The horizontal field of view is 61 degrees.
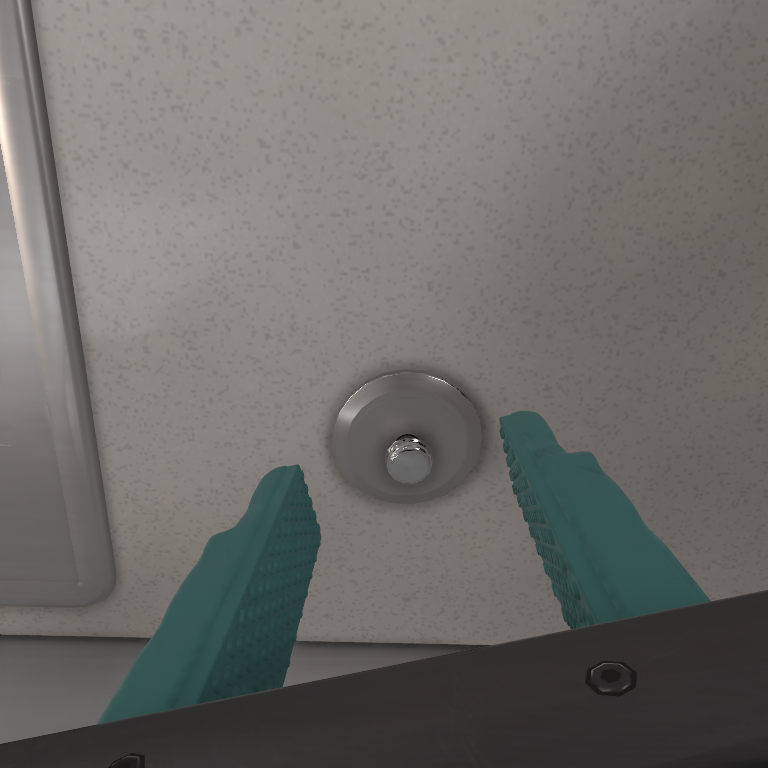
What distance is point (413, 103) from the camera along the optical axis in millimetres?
240

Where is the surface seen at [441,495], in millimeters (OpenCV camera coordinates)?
(27, 52, 304)

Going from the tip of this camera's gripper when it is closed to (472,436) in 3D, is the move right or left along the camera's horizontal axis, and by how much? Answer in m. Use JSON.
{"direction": "right", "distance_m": 0.033}

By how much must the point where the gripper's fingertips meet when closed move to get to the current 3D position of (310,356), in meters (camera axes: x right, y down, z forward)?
(-0.039, -0.039, 0.096)

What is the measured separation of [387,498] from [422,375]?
0.064 meters

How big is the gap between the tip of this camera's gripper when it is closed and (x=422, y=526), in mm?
140

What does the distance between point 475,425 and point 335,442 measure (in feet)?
0.207

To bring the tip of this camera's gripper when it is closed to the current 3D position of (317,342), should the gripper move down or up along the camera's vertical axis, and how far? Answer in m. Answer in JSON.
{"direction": "up", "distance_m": 0.045}

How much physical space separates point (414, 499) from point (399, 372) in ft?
0.211

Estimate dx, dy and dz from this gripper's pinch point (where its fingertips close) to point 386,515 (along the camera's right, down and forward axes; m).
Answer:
(-0.006, 0.037, 0.130)

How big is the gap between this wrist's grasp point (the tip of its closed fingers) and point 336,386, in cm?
10.9

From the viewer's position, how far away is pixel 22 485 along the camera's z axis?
30.1cm

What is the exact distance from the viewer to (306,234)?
0.259m

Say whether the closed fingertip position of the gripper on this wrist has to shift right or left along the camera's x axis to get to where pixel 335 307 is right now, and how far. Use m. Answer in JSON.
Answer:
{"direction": "left", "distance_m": 0.027}

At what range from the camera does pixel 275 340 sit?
27.7 centimetres

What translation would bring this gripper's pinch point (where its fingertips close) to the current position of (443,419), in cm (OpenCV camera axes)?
(1.9, -1.1, 10.1)

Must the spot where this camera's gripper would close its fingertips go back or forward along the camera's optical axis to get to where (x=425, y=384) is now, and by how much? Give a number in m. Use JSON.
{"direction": "forward", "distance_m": 0.096}

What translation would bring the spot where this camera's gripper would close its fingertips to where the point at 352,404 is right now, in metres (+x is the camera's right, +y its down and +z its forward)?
(-0.021, -0.018, 0.100)

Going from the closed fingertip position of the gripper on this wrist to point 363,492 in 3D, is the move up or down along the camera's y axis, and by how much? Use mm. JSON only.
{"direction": "down", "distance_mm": 24}

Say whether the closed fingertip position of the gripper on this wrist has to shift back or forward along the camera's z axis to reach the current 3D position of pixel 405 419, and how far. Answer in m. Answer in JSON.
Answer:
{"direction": "forward", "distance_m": 0.100}
